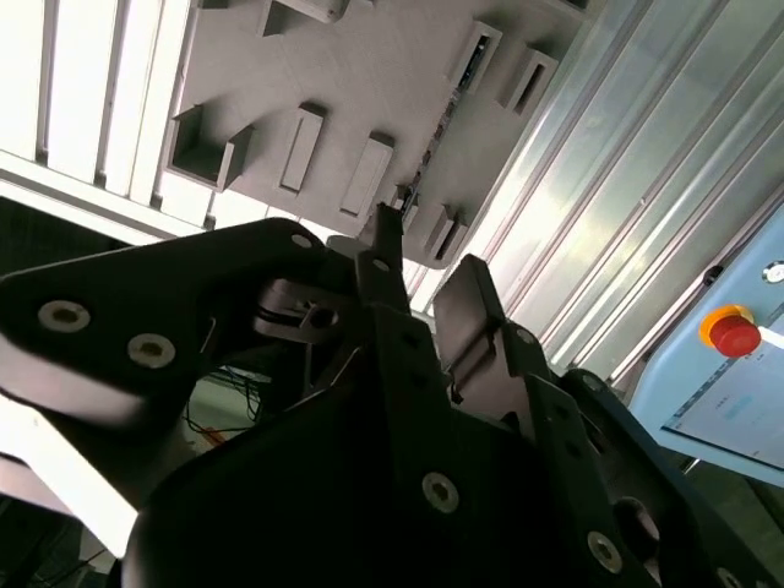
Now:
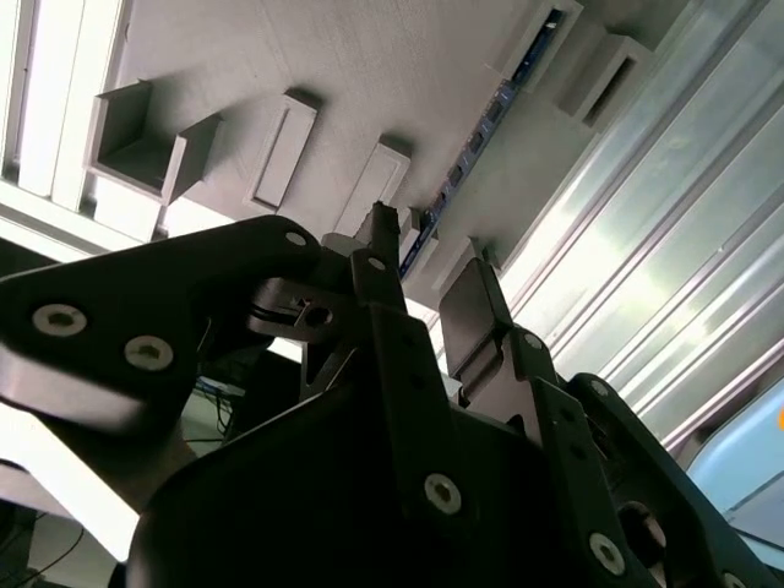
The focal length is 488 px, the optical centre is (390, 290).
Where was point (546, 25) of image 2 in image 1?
[478, 46]
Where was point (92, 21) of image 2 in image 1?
[159, 66]
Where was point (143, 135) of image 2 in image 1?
[198, 144]
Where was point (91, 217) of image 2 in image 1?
[158, 209]
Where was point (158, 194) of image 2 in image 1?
[215, 185]
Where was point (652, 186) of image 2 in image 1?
[579, 156]
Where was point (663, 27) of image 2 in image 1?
[568, 39]
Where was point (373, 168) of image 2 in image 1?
[366, 157]
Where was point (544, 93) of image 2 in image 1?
[487, 92]
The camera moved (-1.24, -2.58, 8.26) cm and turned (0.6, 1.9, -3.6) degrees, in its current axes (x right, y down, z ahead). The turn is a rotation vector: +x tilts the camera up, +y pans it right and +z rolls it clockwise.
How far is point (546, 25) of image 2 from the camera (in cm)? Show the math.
Match in image 1: (478, 46)
Lens distortion: small
With the camera's turn undone = (478, 46) rotated by (-0.6, -1.9, 3.6) degrees = (476, 59)
Shift in x = 476 − 546 = -70 px
Pixels from centre = 476 − 390 = 86 px
Depth = (focal length × move right − pixels from centre × move ahead) ÷ shift = (488 × (-1.24) − 86 × 8.26) ÷ (-70) = (-605.12 − 710.36) ÷ (-70) = -1315.48 ÷ (-70) = 18.8 cm
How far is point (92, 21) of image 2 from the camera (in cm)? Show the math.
Match in image 1: (159, 66)
Lens distortion: small
With the camera's turn undone = (159, 66) rotated by (-0.6, -1.9, 3.6) degrees = (155, 54)
Shift in x = 155 − 92 = 63 px
Pixels from centre = 155 − 390 = -235 px
Depth = (focal length × move right − pixels from centre × move ahead) ÷ shift = (488 × (-1.24) − (-235) × 8.26) ÷ 63 = (-605.12 − (-1941.1)) ÷ 63 = 1335.98 ÷ 63 = 21.2 cm
